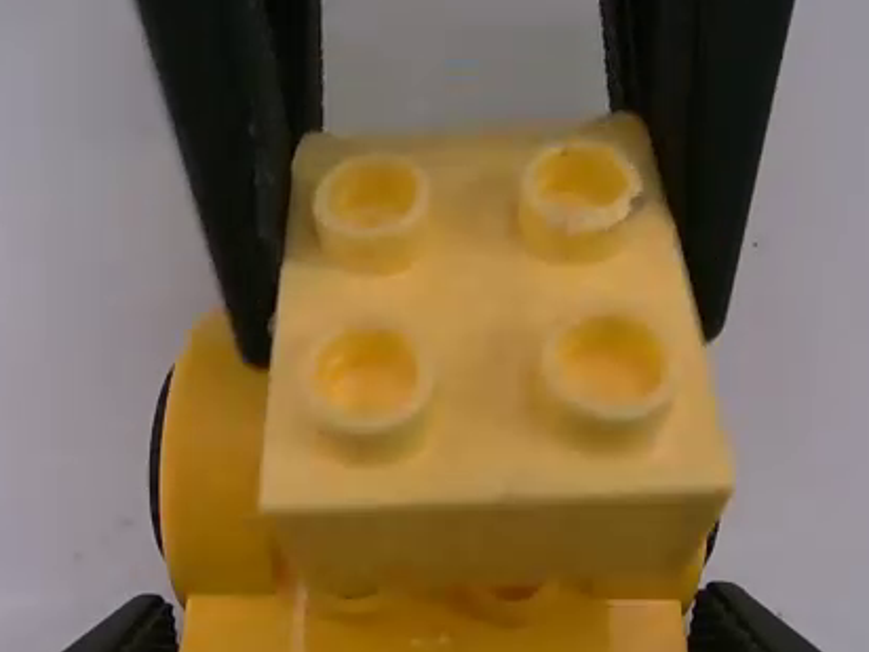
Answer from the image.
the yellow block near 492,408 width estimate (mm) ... 32
